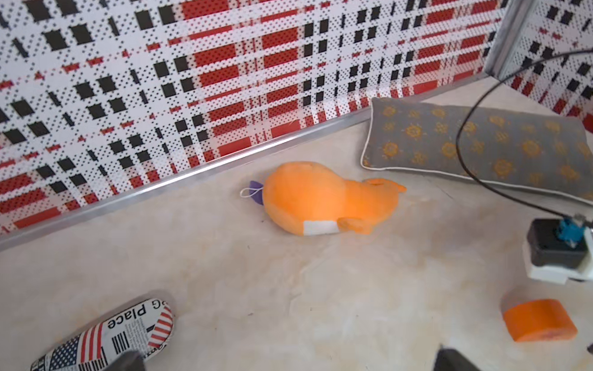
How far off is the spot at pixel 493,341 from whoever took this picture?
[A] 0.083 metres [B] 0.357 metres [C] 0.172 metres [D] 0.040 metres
B
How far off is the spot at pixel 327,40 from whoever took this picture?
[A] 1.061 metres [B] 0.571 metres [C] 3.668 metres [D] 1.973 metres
B
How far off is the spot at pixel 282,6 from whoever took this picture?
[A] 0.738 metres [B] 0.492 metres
B
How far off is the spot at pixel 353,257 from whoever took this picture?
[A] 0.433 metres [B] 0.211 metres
A
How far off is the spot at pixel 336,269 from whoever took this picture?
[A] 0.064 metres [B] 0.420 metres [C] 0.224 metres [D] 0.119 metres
B
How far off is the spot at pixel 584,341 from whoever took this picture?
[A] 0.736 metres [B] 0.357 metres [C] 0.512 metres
B
